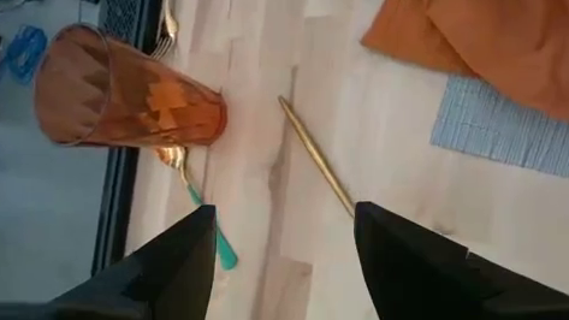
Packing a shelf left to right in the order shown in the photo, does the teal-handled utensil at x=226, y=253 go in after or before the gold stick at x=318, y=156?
before

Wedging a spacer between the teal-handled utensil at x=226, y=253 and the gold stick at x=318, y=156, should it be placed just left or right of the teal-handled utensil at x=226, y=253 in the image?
right

